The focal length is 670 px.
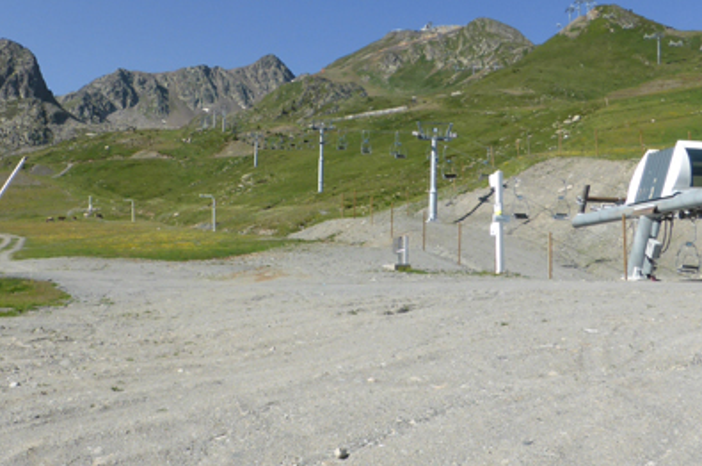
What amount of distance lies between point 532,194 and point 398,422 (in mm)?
62593

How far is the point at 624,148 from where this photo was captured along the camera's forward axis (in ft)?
265

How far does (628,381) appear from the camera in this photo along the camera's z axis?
1104 centimetres

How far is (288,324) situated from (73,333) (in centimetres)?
554

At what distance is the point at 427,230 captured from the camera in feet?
199

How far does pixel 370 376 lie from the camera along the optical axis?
11.4 metres

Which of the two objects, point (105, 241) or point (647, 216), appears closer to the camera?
point (647, 216)

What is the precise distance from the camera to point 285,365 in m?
12.5

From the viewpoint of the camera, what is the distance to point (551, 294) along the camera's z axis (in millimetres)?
23553

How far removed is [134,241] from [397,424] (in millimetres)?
68323

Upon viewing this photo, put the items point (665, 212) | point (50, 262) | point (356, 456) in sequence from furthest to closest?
point (50, 262)
point (665, 212)
point (356, 456)

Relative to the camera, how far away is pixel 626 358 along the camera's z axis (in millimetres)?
12764

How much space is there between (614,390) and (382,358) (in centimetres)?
407

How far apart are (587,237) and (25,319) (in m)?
49.7

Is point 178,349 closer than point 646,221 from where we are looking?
Yes

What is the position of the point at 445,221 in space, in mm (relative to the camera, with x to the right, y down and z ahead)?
(9082, -1242, 68061)

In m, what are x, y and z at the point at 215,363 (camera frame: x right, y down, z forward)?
(-2.57, 2.46, 12.72)

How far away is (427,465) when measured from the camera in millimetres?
7315

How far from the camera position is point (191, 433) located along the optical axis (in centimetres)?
823

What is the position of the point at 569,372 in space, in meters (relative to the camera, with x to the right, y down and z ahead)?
(3.50, 2.24, 11.65)

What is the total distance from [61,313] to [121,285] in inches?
435

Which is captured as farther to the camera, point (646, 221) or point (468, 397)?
point (646, 221)

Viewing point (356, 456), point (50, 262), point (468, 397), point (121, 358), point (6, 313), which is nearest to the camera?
point (356, 456)
